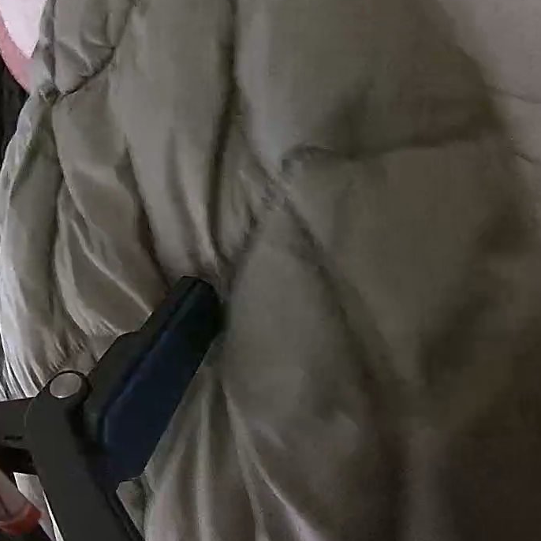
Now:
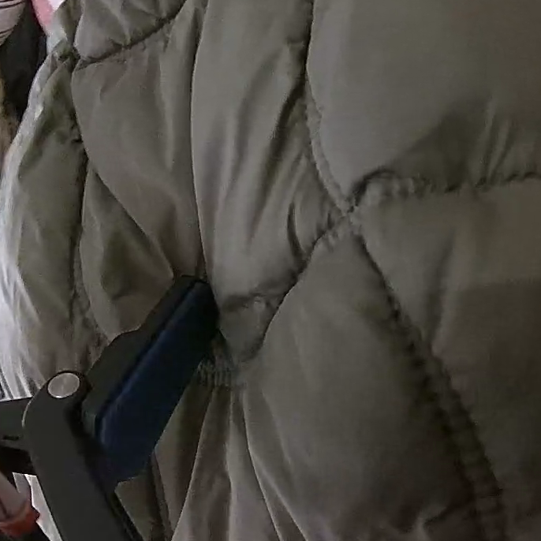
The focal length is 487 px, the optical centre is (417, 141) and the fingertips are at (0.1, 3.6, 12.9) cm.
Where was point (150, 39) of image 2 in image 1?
[107, 67]
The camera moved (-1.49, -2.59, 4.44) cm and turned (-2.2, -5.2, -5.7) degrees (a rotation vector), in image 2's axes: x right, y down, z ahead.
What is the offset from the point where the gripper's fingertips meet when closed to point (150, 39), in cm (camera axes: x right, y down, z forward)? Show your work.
In image 1: (107, 67)
Lens distortion: too large to triangulate
Estimated depth ~ 11.7 cm
Right of the camera ~ -7.3 cm
Down from the camera ~ -2.8 cm
From the fingertips = (right, down, depth) - fingertips = (-7.3, -2.8, 11.7) - (0.1, 3.6, 12.9) = (-7.4, -6.4, -1.2) cm
Between the fingers? no
